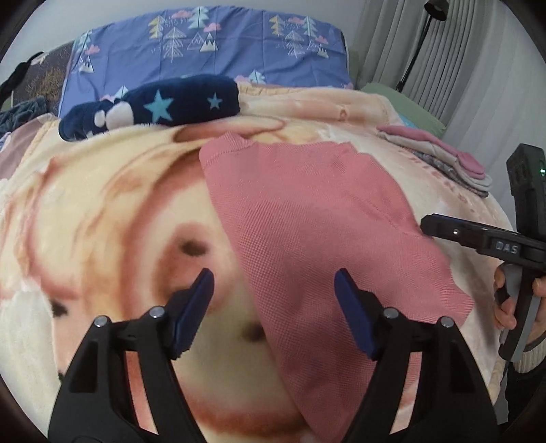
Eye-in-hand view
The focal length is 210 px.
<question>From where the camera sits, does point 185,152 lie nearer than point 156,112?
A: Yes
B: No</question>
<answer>A</answer>
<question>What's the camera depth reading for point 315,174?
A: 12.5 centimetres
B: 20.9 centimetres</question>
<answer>B</answer>
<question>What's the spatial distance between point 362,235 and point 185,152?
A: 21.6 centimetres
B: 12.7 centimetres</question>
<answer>A</answer>
